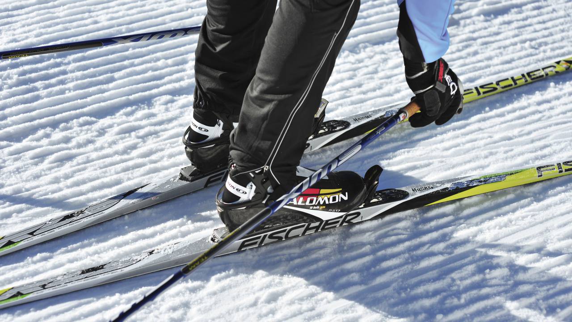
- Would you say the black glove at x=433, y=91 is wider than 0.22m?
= no
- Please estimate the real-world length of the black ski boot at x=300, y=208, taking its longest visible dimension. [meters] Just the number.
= 0.30
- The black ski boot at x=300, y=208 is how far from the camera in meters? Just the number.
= 1.22
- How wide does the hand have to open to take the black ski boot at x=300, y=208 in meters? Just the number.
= 0.10
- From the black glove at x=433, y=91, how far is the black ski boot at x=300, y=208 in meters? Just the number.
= 0.32
